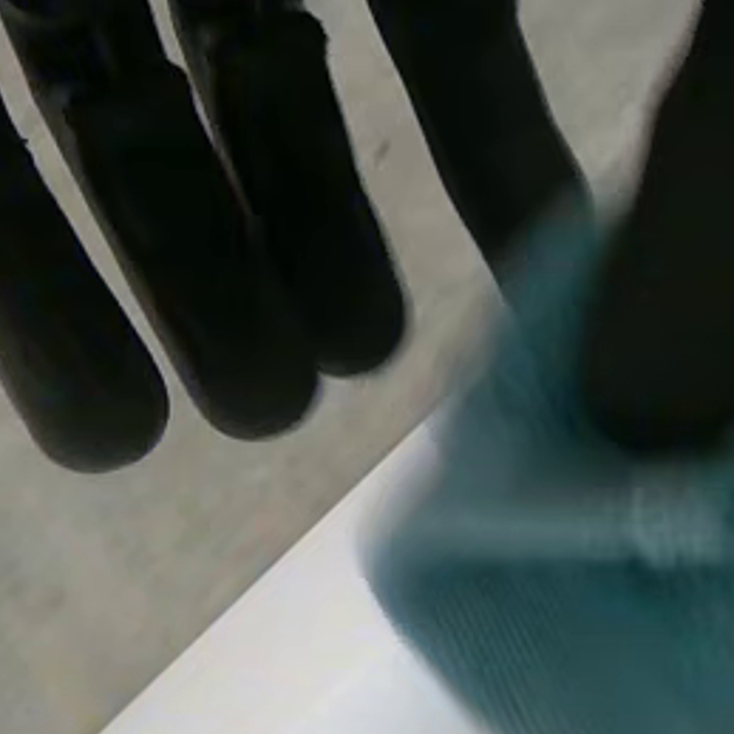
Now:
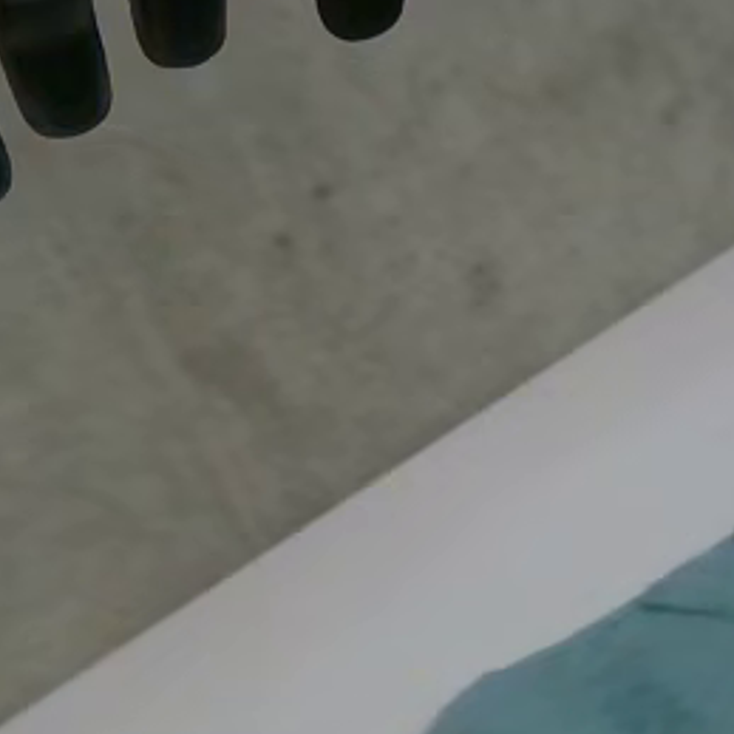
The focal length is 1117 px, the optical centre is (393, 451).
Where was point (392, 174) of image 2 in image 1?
out of view
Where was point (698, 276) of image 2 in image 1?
out of view
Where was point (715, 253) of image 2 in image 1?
out of view
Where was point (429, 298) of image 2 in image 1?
out of view
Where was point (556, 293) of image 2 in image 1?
out of view
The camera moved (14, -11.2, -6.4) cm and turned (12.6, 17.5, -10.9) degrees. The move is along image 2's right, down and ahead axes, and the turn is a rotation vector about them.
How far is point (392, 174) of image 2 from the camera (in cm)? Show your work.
Match in image 1: out of view, so can't triangulate
Estimated depth ≈ 68.8 cm
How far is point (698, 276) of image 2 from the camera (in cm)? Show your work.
Match in image 1: out of view, so can't triangulate
Estimated depth ≈ 78.7 cm
